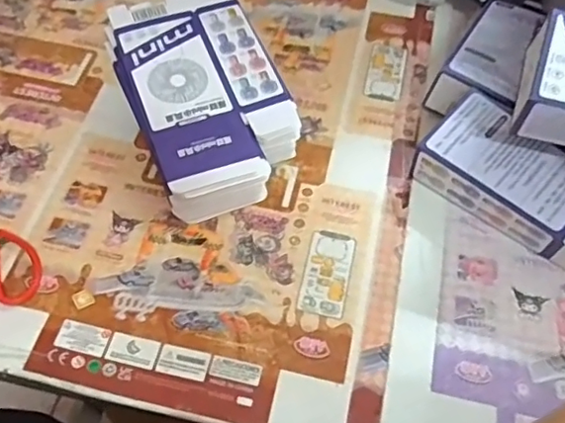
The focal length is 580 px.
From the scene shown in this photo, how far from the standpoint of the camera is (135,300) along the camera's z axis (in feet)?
1.42

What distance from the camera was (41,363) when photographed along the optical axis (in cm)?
39.7

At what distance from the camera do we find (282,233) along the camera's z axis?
1.567 feet

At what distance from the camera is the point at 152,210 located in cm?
48.3

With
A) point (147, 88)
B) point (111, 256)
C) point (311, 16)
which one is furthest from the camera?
point (311, 16)

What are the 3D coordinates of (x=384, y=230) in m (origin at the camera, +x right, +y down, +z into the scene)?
(0.083, 0.018, 0.485)

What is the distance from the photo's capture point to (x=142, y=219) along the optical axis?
0.48 metres

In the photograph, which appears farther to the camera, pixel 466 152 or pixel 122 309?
pixel 466 152

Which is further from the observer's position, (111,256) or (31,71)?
(31,71)

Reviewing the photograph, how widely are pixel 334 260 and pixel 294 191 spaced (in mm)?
74

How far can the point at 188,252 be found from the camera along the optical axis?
0.46 meters

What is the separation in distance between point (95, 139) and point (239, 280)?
0.630 feet

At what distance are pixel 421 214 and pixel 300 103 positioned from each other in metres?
0.16

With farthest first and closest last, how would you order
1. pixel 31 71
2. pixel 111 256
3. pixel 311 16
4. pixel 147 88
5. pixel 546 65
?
pixel 311 16 > pixel 31 71 > pixel 147 88 > pixel 111 256 > pixel 546 65

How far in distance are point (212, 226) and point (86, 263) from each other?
0.10 m

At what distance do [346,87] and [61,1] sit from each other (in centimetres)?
31.5

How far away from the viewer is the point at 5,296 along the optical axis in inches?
16.72

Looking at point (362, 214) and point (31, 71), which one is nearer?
point (362, 214)

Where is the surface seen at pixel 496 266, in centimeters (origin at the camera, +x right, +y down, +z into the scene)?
(17.0, 4.6, 47.0)

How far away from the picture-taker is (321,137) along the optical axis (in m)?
0.54

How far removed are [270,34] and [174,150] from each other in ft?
0.66

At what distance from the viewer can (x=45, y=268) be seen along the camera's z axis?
1.452 ft

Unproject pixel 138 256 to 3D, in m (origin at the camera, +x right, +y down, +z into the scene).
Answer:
(-0.114, 0.037, 0.456)
